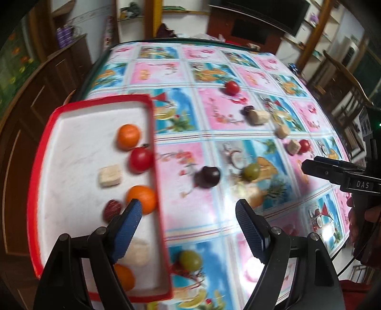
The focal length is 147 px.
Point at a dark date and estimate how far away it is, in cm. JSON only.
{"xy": [111, 210], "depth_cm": 14.9}
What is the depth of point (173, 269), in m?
0.144
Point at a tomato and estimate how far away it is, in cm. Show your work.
Location: (140, 159)
Edge pixels: (139, 147), (141, 173)
Size in the image = √((141 − 139)² + (173 − 147)²) = 26 px
True size ≈ 3.4 cm
Depth = focal length × true size ÷ size in the image = 147 × 3.4 ÷ 26 = 19.2 cm
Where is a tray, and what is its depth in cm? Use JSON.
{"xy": [85, 147], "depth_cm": 19.2}
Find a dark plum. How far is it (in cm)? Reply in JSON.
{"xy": [207, 177], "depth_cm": 18.2}
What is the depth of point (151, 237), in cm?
15.6
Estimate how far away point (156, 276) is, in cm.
13.3
